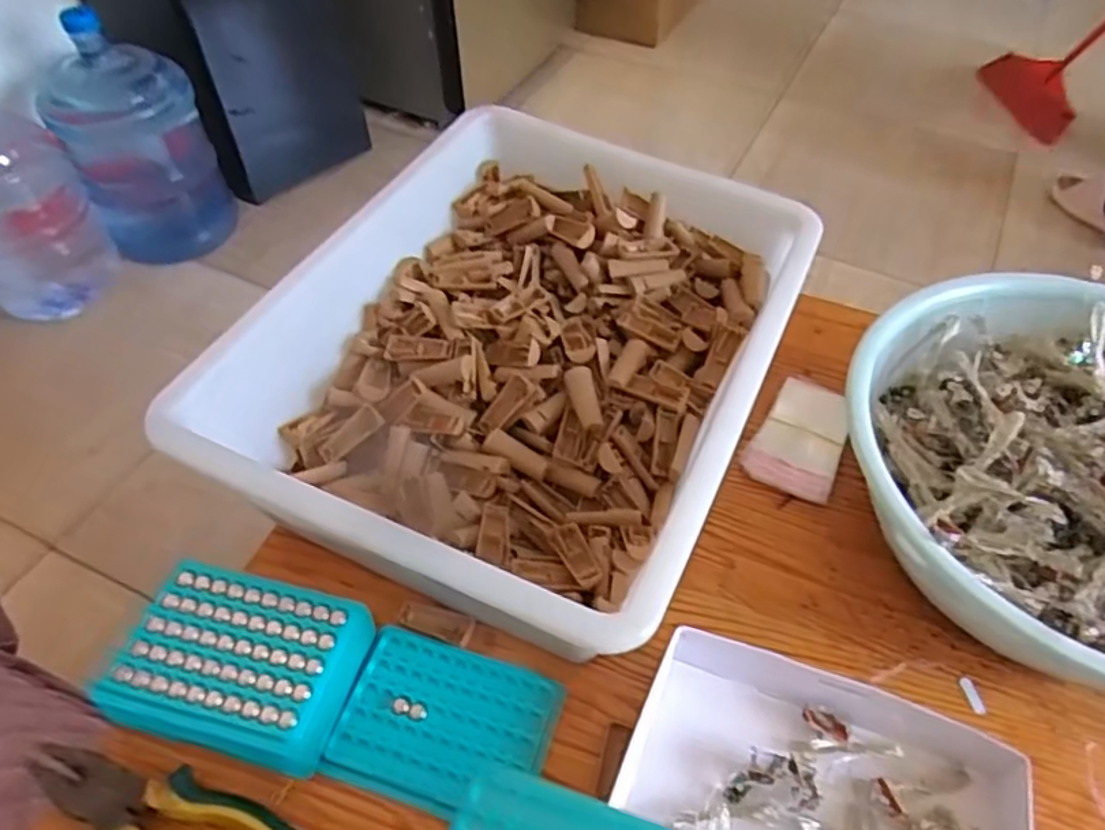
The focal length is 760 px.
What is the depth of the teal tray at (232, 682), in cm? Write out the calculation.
Opposite edges: (129, 633), (347, 697)
Actual size ≈ 13.7 cm
Size in pixels = √((347 - 129)² + (697 - 633)²) = 227 px
Depth = focal length × actual size / size in pixels = 760 × 13.7 / 227 = 45.9 cm
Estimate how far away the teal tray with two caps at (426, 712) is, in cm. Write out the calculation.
Opposite edges: (348, 698), (542, 770)
Actual size ≈ 12.7 cm
Size in pixels = √((542 - 348)² + (770 - 698)²) = 207 px
Depth = focal length × actual size / size in pixels = 760 × 12.7 / 207 = 46.6 cm
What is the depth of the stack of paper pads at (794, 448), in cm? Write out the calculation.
Opposite edges: (823, 387), (779, 491)
Actual size ≈ 9.1 cm
Size in pixels = √((823 - 779)² + (491 - 387)²) = 113 px
Depth = focal length × actual size / size in pixels = 760 × 9.1 / 113 = 61.2 cm
